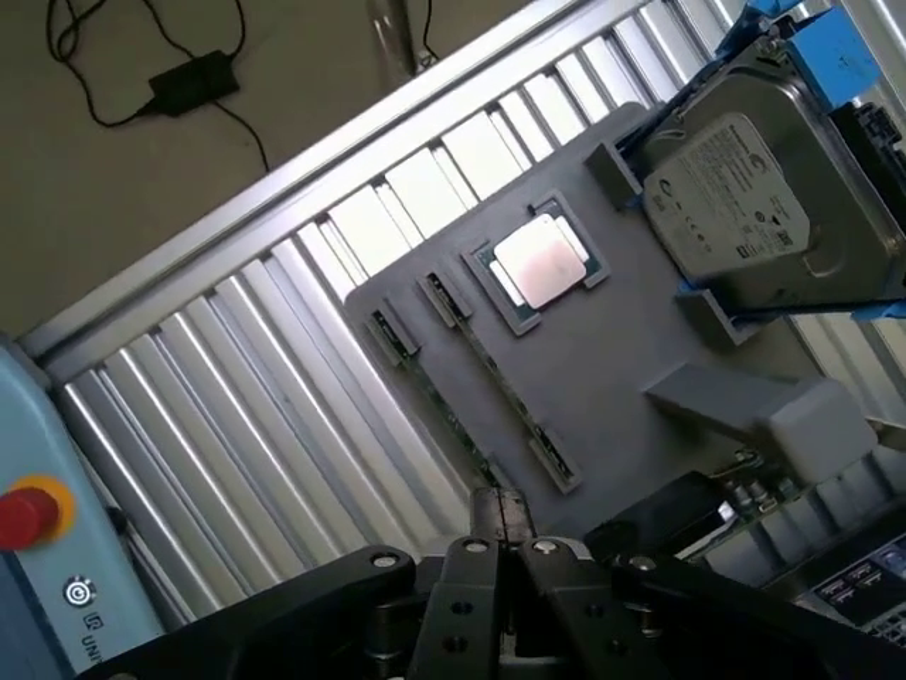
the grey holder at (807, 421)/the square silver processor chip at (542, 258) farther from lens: the square silver processor chip
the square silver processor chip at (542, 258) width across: 5cm
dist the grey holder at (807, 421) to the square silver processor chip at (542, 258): 16cm
